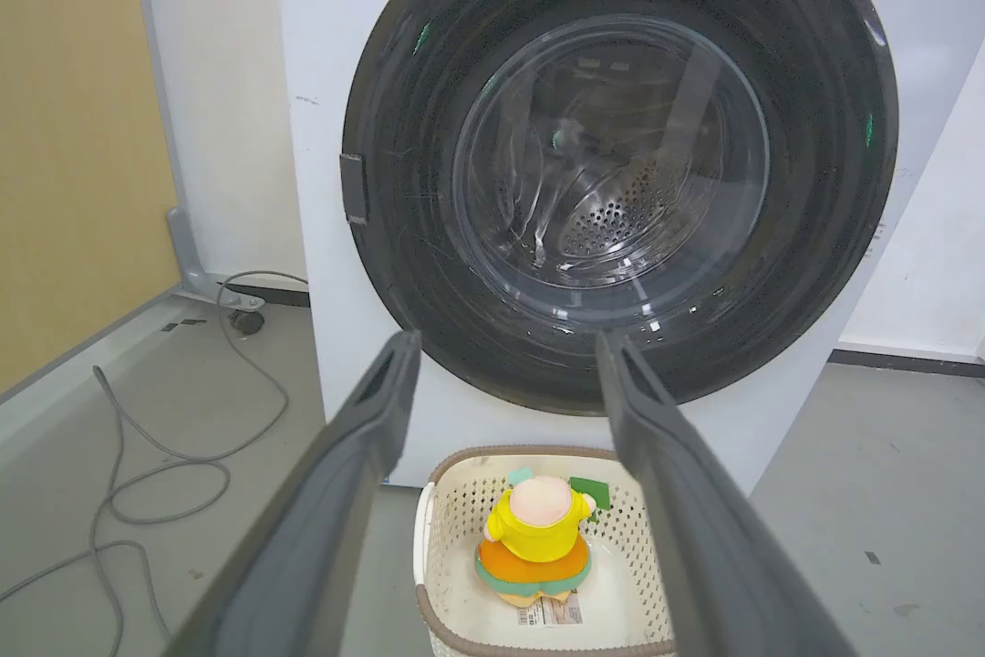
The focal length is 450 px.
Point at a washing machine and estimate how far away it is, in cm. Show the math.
Pixel: (627, 167)
Opposite edges: (305, 245), (884, 245)
Apparent size = 884 - 305 = 579 px
Real size: about 60.0 cm
Depth = focal length * real size / apparent size = 450 * 60.0 / 579 = 46.6 cm
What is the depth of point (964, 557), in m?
0.672
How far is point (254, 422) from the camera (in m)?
0.782
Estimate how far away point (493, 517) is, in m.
0.535
